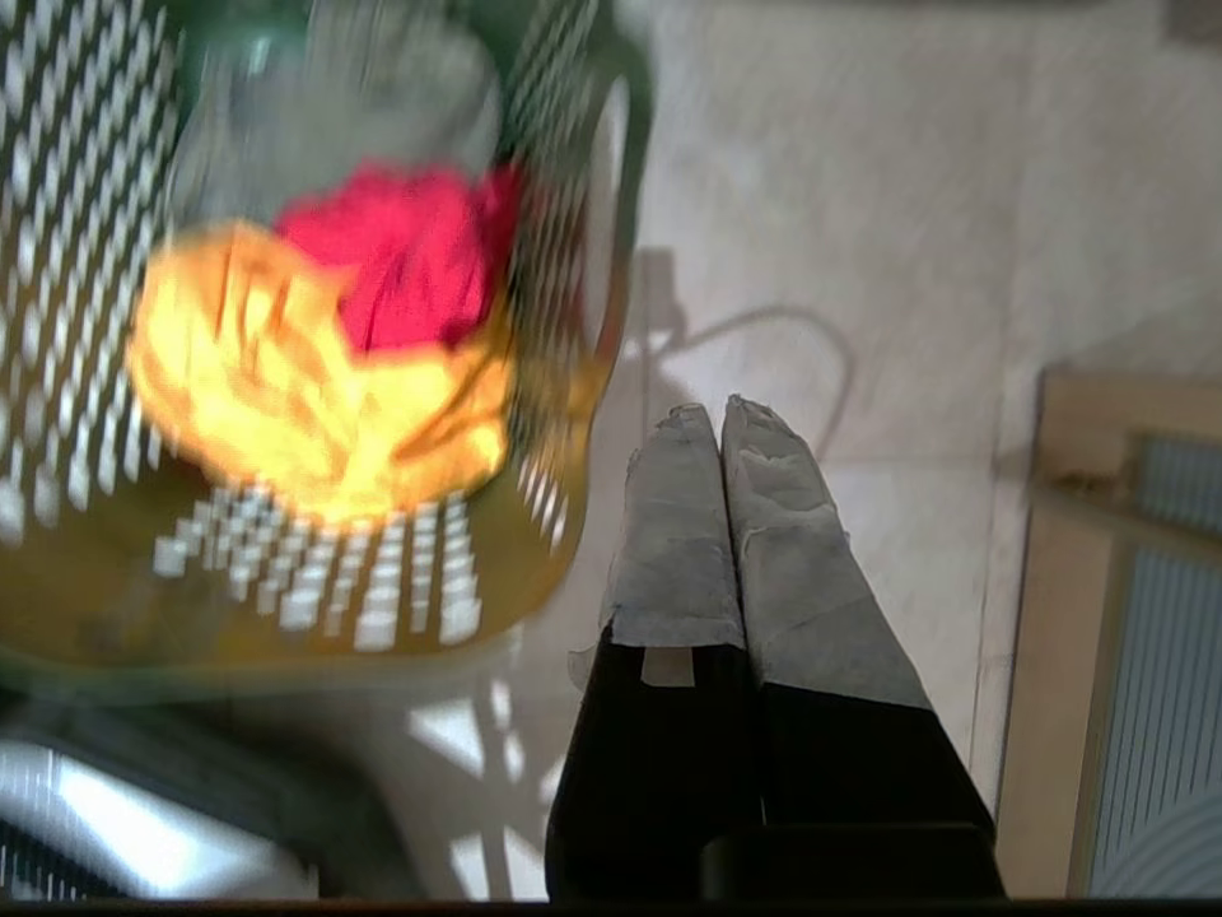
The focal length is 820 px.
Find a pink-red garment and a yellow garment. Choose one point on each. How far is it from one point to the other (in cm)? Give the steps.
Pink-red garment: pixel (418, 231), depth ≈ 51.4 cm
Yellow garment: pixel (367, 431), depth ≈ 52.4 cm
Difference across the image ≈ 13.0 cm
Depth difference = 52.4 - 51.4 = 1.0 cm
Distance = √(difference across the image² + depth difference²) = √(13.0² + 1.0²) = 13.0 cm
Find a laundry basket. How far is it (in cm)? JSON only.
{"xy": [122, 581], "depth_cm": 40.5}
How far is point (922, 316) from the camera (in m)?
0.762
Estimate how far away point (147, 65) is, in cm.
50.5
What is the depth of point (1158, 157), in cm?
79.6
